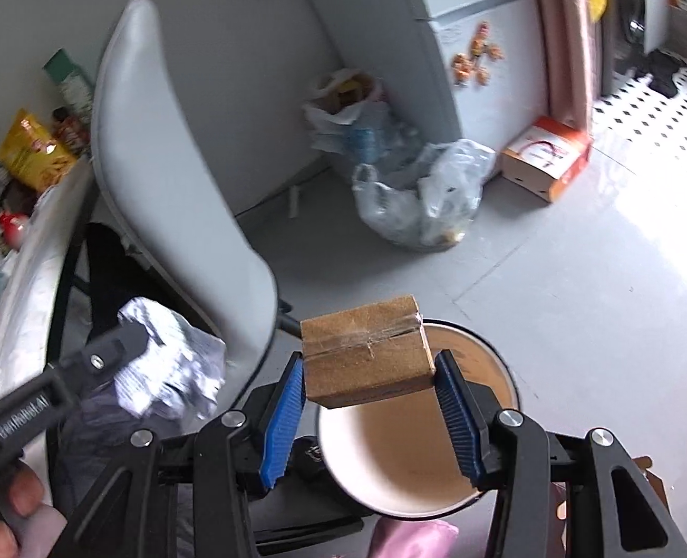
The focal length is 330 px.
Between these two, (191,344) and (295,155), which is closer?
(191,344)

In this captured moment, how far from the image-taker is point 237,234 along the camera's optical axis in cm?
48.4

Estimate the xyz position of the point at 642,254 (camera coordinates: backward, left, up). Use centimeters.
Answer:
(-62.1, -84.0, 6.6)

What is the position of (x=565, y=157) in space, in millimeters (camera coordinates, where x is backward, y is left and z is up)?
(-757, -662, 368)

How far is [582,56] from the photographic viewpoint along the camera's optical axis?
580mm

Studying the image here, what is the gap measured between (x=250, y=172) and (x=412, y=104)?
0.652 metres

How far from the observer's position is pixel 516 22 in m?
0.580

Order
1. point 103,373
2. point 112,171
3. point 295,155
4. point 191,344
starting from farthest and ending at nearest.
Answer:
point 295,155 → point 112,171 → point 191,344 → point 103,373

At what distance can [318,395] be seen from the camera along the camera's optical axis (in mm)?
105

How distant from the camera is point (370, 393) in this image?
0.109 m

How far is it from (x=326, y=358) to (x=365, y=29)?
96.3 centimetres

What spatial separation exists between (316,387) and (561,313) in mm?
798

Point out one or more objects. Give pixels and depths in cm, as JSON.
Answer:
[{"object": "bin", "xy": [417, 465], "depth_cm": 47.3}, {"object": "stiff cardboard box", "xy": [368, 352], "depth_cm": 11.0}]

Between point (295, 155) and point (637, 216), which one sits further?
point (295, 155)

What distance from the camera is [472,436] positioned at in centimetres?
6.9

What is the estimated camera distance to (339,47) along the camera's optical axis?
3.024 feet

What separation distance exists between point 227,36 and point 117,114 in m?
0.845

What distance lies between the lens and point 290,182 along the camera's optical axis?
4.201 feet
